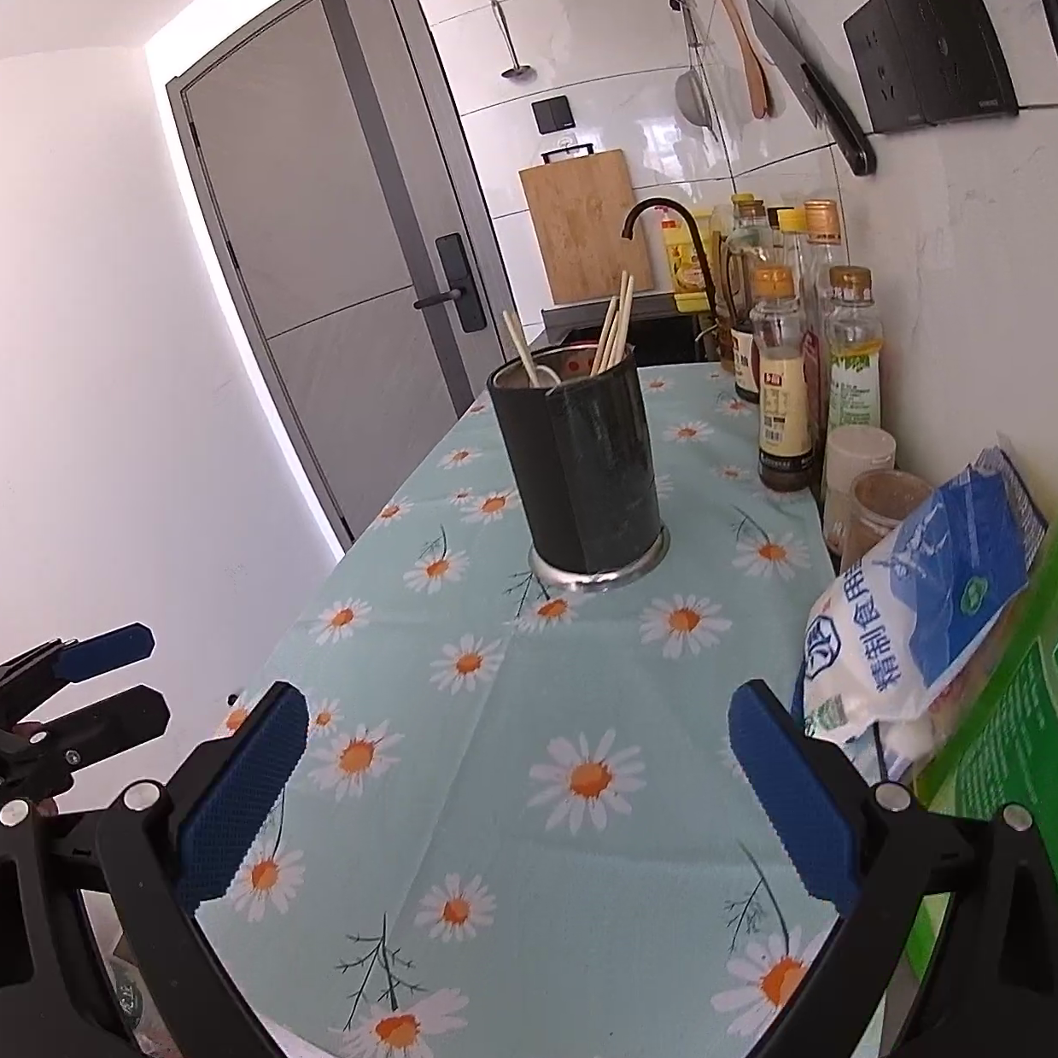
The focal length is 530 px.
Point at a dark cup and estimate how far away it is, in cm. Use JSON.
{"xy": [575, 441], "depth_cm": 34.2}
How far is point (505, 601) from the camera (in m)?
0.422
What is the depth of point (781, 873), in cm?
19.1
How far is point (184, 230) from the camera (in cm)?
125.7
